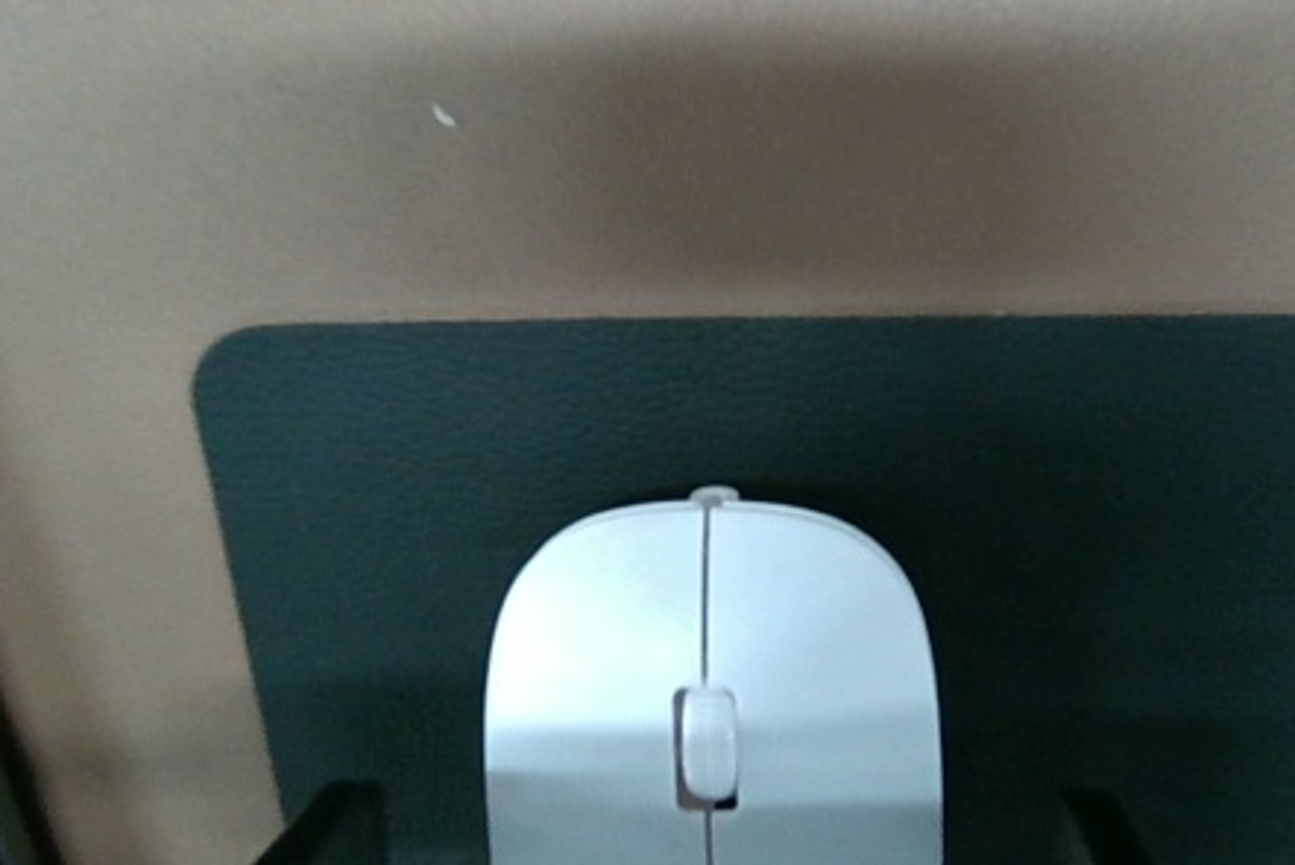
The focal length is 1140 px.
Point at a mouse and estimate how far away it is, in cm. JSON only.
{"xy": [716, 711], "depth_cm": 14.0}
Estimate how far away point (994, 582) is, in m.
0.151
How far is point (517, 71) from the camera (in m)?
0.133
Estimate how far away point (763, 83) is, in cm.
13.2
